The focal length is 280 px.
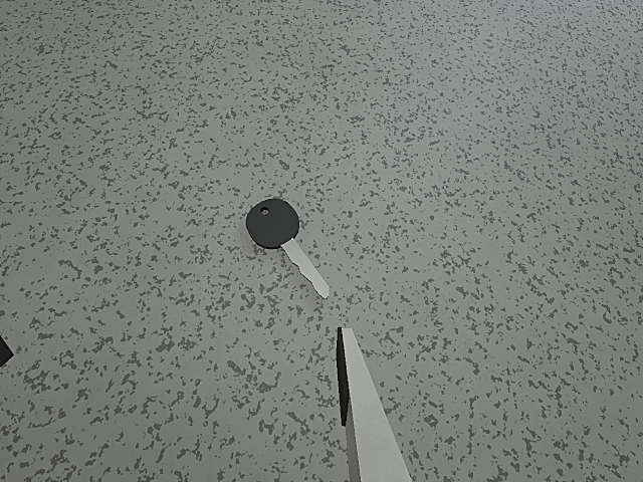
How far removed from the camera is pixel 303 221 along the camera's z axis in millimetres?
136

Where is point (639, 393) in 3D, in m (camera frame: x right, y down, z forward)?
(0.134, 0.064, 0.118)

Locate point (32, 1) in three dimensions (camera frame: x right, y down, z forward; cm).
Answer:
(-18.4, -15.2, 17.8)

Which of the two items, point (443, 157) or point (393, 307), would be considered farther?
point (443, 157)

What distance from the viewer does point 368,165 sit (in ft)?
0.494

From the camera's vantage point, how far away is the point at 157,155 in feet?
0.473

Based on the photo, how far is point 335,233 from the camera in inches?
5.33

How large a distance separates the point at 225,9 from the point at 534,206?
22.7 centimetres

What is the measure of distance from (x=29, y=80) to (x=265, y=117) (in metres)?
0.133

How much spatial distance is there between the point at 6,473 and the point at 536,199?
9.87 inches

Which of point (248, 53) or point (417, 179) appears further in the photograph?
point (248, 53)

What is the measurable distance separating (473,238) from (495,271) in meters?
0.018

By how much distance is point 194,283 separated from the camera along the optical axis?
4.83 inches

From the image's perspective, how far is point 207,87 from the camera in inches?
6.39

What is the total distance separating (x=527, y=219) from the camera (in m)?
0.145

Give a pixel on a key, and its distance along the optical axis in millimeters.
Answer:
[282, 236], 129 millimeters

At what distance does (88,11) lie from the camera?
17.8cm

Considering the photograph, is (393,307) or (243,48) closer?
(393,307)
